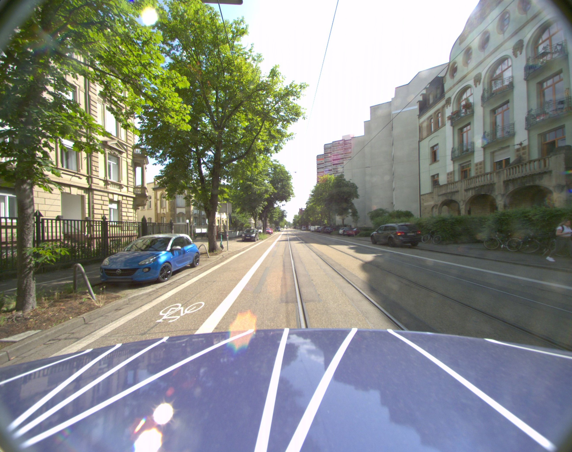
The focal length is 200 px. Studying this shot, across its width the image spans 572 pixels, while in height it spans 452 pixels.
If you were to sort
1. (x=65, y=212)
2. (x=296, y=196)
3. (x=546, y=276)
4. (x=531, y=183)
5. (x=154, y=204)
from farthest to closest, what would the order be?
1. (x=296, y=196)
2. (x=154, y=204)
3. (x=65, y=212)
4. (x=531, y=183)
5. (x=546, y=276)

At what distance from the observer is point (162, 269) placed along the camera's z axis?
629 centimetres

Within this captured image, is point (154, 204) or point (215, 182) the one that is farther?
point (154, 204)

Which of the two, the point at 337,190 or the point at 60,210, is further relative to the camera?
the point at 337,190

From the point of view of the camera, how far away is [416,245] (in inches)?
558

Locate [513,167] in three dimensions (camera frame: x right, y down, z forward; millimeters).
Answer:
(15084, -4020, 13398)

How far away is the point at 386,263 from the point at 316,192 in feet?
145

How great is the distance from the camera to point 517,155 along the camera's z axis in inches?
575

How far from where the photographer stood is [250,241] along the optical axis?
24.2 m

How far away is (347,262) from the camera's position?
30.4 feet

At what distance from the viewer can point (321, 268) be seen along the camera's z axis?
26.5ft

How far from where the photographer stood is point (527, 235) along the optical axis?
926 centimetres

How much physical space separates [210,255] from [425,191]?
85.5 ft

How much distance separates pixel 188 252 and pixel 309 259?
5.69 metres

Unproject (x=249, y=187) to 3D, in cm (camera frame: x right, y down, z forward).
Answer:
(-524, -566, 2789)

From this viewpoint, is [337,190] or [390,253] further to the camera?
[337,190]

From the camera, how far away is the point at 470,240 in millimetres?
14411

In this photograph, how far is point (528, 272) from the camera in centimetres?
686

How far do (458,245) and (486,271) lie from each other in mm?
8445

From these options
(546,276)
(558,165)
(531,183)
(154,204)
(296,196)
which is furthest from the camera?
(296,196)

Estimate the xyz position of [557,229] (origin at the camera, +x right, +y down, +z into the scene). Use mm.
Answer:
(9881, 60, 7333)

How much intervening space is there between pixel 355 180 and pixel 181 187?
48592 mm

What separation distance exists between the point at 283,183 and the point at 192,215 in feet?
58.0
